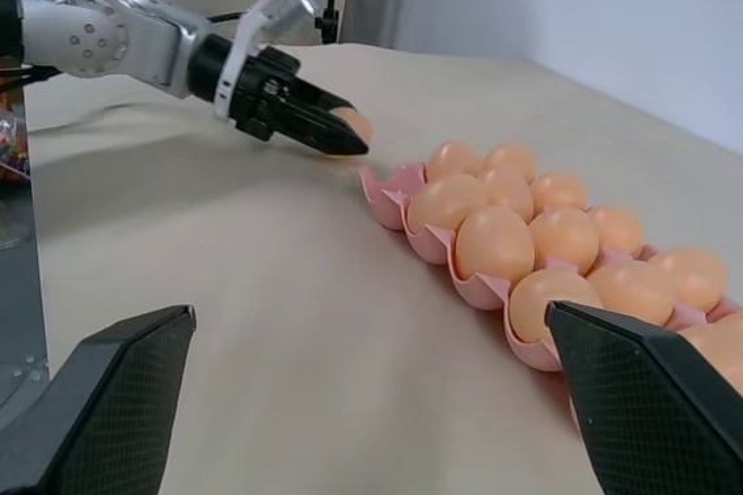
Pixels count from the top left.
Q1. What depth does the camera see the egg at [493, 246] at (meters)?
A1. 0.256 m.

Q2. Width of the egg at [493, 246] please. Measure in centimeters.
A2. 3.8 cm.

